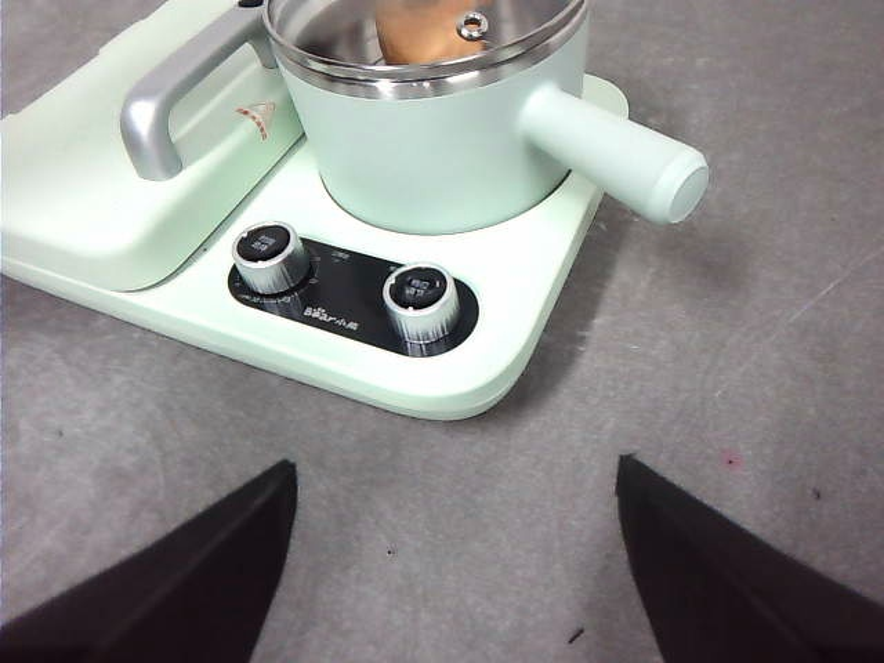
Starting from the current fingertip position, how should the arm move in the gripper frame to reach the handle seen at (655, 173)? Move 3.1 inches right, 1.6 inches up and 5.6 inches forward.
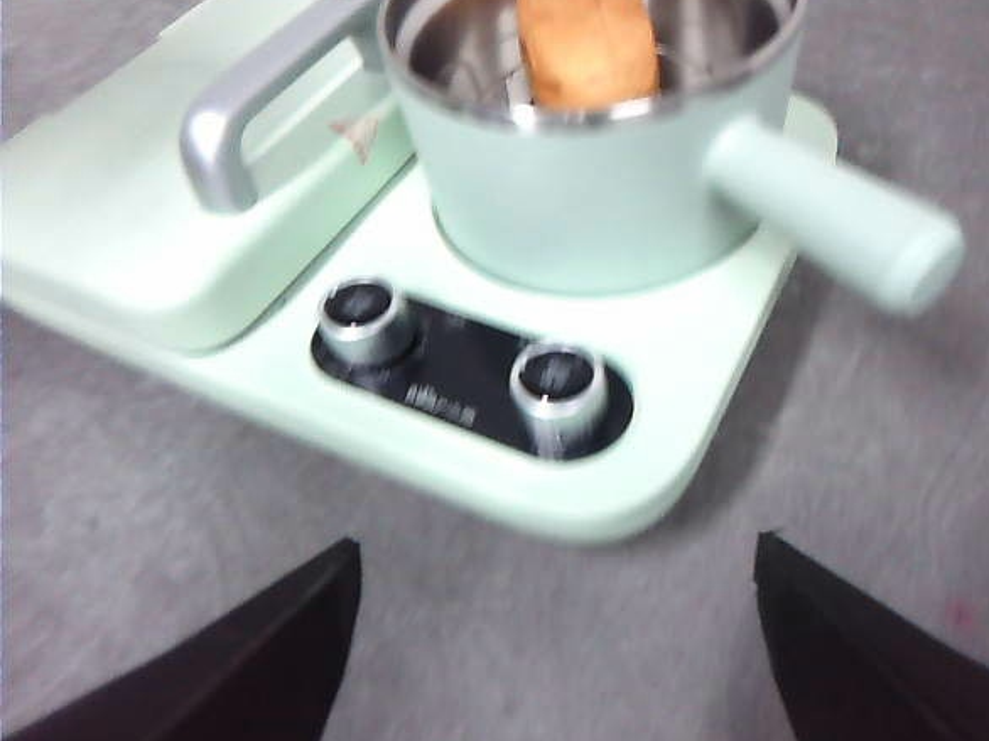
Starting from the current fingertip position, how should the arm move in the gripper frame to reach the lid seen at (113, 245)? Move 7.0 inches left, 0.4 inches up and 8.1 inches forward.
